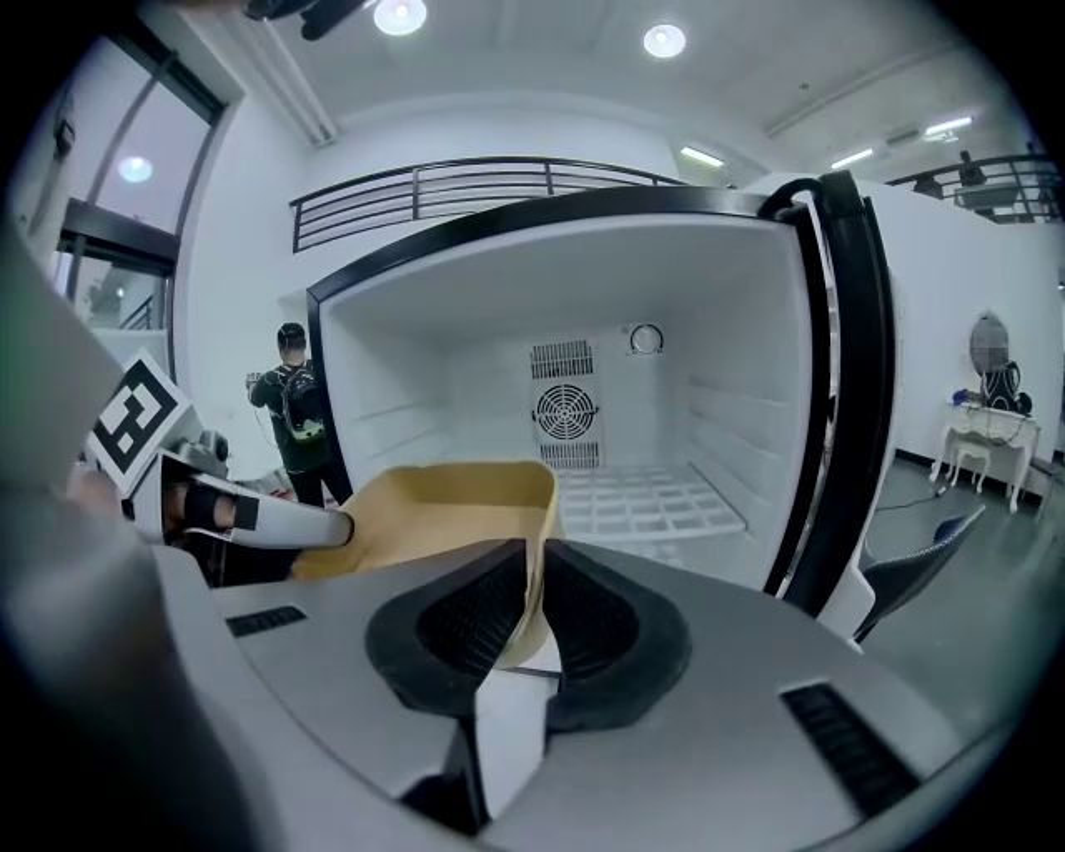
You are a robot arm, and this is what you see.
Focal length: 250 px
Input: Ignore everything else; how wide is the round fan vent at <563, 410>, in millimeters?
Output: ~81 mm
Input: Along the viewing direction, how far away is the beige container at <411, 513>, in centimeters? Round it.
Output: ~18 cm
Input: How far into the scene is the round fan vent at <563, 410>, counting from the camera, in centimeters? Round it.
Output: ~35 cm
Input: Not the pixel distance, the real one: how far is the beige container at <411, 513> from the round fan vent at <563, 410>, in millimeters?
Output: ~235 mm
